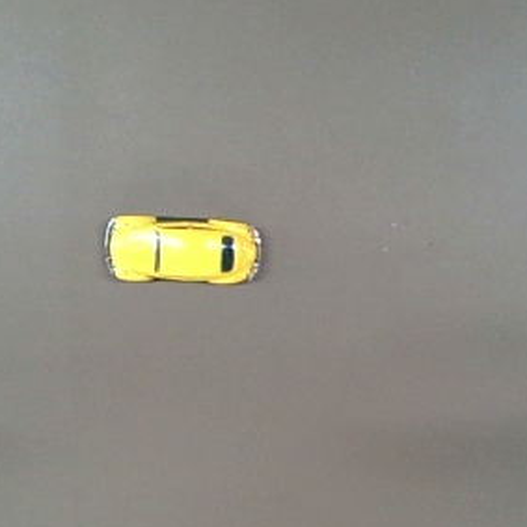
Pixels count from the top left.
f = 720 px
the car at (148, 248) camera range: 51 cm
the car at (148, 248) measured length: 11 cm
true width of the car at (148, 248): 4 cm
